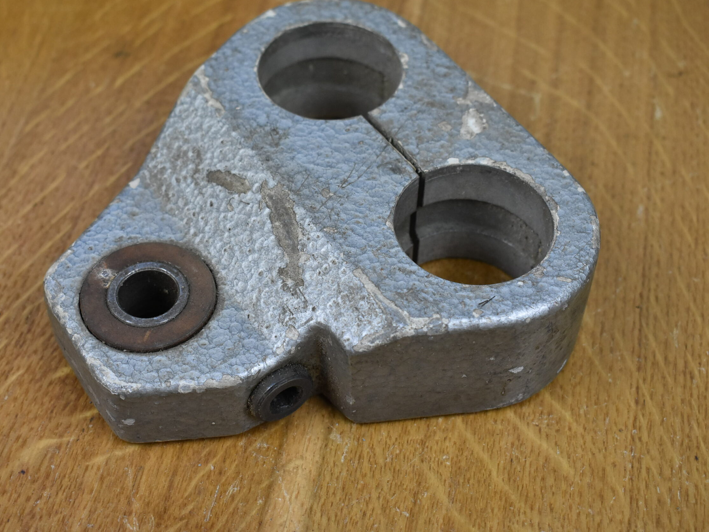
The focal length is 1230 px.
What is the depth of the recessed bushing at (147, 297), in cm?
26.0
